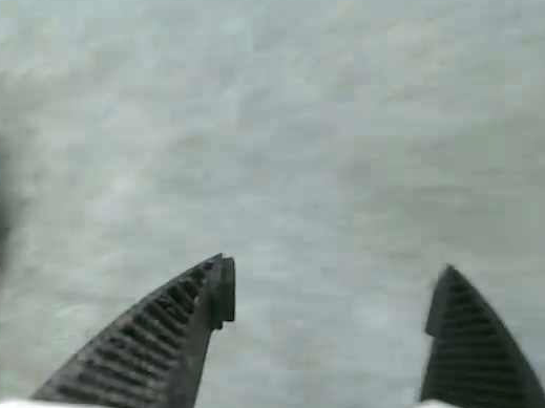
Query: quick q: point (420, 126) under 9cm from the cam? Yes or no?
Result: no
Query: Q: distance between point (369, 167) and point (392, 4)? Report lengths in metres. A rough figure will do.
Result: ~0.06m
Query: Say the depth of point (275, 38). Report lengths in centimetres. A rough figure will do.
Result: ~17cm
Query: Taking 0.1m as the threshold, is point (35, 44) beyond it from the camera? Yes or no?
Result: yes
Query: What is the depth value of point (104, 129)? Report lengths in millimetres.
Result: ~180mm
